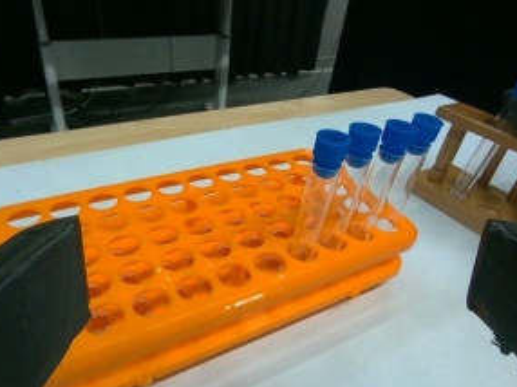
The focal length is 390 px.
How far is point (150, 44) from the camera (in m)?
1.622
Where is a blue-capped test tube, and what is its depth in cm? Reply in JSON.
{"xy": [331, 140], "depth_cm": 18.7}
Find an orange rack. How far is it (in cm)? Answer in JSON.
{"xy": [199, 284], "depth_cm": 20.3}
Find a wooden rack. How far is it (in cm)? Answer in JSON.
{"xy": [492, 203], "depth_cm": 35.2}
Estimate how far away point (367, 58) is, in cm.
141.6
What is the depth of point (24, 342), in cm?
6.5
